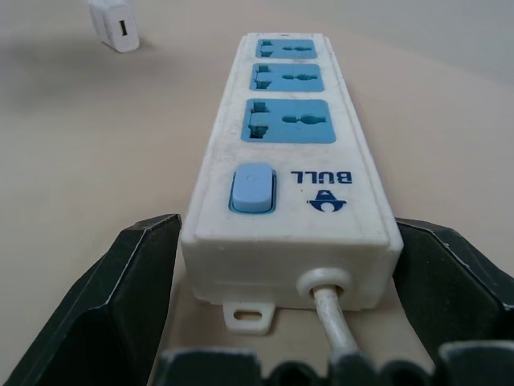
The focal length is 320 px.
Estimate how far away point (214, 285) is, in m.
0.088
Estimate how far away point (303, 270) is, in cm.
8.1
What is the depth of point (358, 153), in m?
0.102
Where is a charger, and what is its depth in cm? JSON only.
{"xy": [117, 23], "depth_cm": 25.9}
